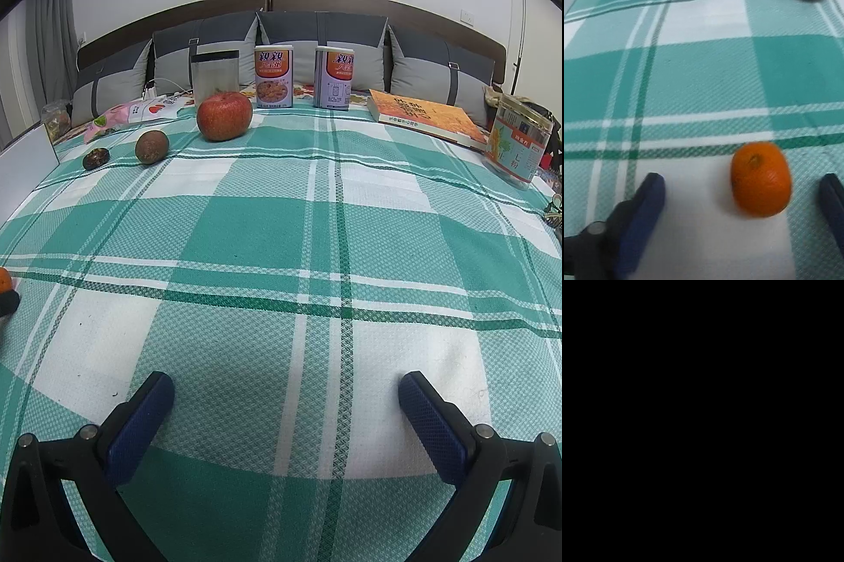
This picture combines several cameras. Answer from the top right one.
camera-nearest of the orange mandarin at pixel (x=761, y=179) and the green-and-white checked cloth at pixel (x=784, y=70) - The orange mandarin
the orange mandarin at pixel (x=761, y=179) width - 1 inch
dist the green-and-white checked cloth at pixel (x=784, y=70) to the orange mandarin at pixel (x=761, y=179) - 4 inches
